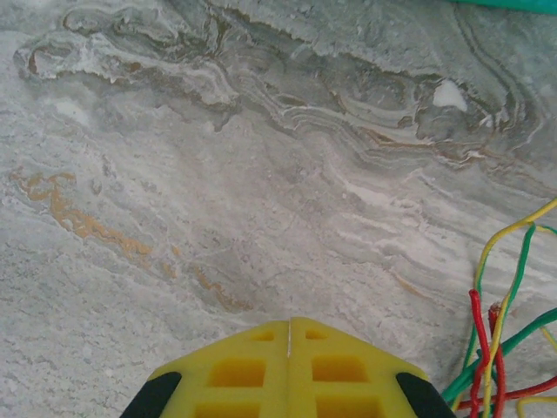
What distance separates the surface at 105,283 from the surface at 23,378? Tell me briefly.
About 5.0 centimetres apart.
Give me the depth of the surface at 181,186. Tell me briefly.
About 16.5 centimetres from the camera.
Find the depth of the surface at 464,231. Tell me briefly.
Depth: 18.8 centimetres.
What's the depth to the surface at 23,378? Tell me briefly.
Roughly 14.4 centimetres from the viewpoint.
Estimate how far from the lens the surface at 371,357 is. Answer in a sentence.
The depth is 6.9 centimetres.
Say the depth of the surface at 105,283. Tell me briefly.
15.4 centimetres.
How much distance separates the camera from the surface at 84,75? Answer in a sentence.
I'd estimate 16.4 centimetres.
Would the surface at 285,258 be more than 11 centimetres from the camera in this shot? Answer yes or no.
Yes
